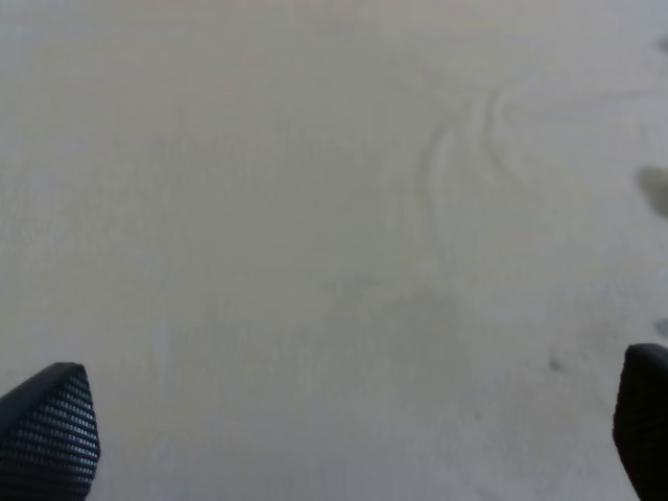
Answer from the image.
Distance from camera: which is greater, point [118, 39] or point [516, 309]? point [118, 39]
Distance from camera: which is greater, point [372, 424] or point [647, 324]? point [647, 324]
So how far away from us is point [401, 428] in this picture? about 14.4 inches
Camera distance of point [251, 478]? about 13.4 inches
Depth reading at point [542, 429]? about 14.8 inches
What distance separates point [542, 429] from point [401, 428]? about 3.3 inches
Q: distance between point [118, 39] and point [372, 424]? about 14.9 inches
